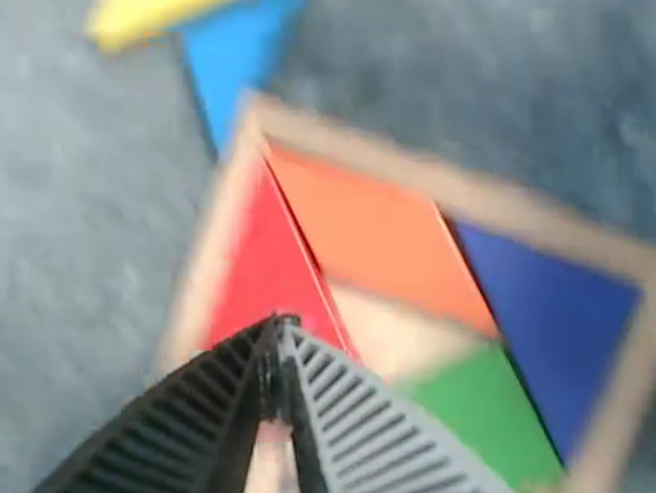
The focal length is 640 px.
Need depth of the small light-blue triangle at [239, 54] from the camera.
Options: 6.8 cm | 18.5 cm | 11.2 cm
18.5 cm
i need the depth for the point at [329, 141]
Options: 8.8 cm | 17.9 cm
17.9 cm
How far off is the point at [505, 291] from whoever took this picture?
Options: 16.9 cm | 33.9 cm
16.9 cm
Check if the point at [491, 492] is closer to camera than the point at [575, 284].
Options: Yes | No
Yes
